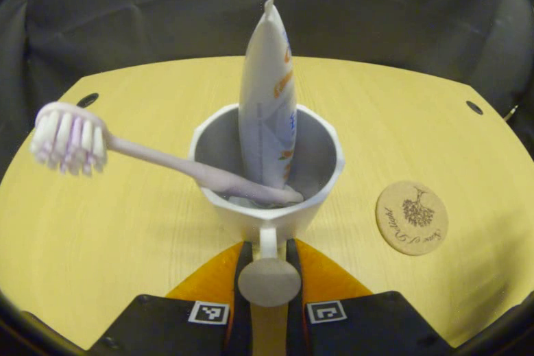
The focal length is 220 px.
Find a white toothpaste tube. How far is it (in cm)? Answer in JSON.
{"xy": [267, 100], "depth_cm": 9.7}
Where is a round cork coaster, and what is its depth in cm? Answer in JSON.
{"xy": [410, 208], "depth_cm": 18.7}
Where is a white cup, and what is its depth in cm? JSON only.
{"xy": [267, 227], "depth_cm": 10.5}
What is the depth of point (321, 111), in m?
0.31
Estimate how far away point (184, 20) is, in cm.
40.5
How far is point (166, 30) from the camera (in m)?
0.42
